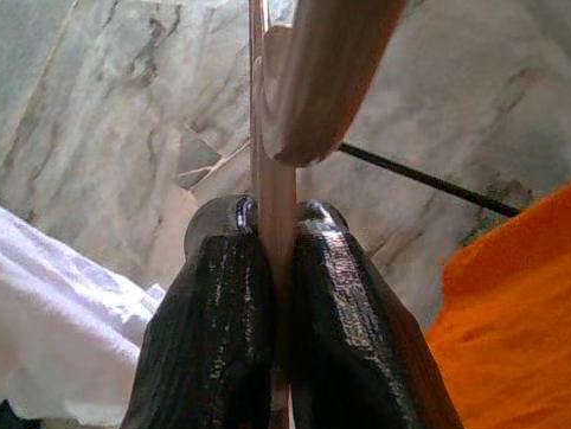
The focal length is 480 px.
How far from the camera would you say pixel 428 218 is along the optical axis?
2.788 ft

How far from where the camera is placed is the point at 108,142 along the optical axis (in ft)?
2.809

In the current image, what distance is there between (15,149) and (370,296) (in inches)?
36.34

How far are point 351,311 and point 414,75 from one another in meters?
1.002

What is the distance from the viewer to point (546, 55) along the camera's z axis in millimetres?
1043

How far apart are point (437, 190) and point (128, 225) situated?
21.52 inches

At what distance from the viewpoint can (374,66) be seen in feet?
0.209

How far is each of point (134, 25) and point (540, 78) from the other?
2.799 feet

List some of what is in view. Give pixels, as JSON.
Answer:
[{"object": "pink hanger", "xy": [273, 179]}]

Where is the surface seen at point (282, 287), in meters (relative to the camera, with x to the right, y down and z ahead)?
(-0.001, 0.011, 0.075)

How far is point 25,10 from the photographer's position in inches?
38.31

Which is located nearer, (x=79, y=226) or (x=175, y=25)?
(x=79, y=226)

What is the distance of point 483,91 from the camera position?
98.5 cm

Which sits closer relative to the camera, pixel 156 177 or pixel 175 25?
pixel 156 177

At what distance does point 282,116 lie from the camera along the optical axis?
0.203ft

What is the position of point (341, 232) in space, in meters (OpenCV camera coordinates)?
(0.009, 0.003, 0.077)

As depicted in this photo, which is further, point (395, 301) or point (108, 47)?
point (108, 47)

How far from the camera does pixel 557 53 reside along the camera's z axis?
104.6 cm
